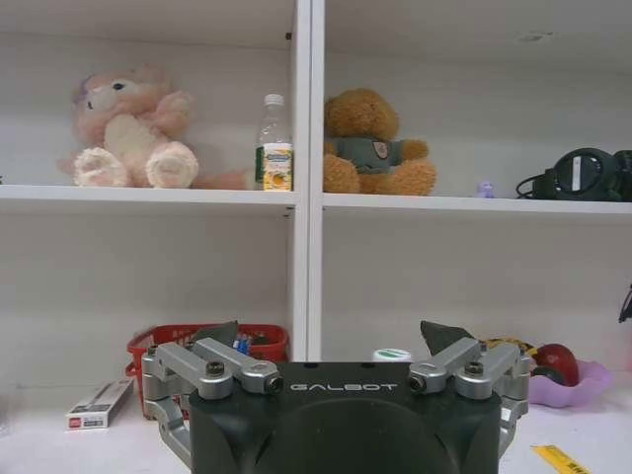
### Which is nearest the camera out of pixel 279,211 and pixel 425,109?
pixel 279,211

### Estimate the distance from the camera to pixel 352,228. In meters, please. Leave out the unit.
0.789

### What's the depth to pixel 118,454? In meters, please. Leave out the unit.
0.490

### Would you say pixel 275,356 or pixel 537,332 is farther from the camera?
pixel 537,332

### please estimate depth for pixel 556,242
In meters, please. Leave out the unit.
0.839

